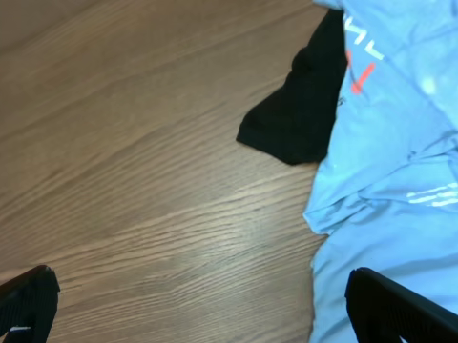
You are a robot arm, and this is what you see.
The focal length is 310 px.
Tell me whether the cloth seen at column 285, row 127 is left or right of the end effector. right
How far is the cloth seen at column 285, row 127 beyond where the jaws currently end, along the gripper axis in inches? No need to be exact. roughly 11 inches
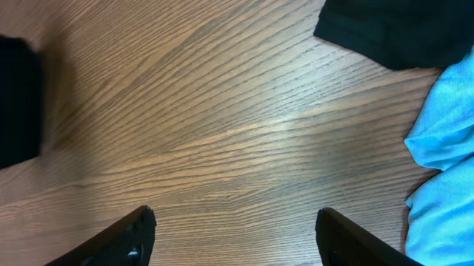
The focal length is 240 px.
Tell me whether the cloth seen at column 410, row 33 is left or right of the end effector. right
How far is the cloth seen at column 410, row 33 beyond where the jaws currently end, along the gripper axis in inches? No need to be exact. roughly 5 inches
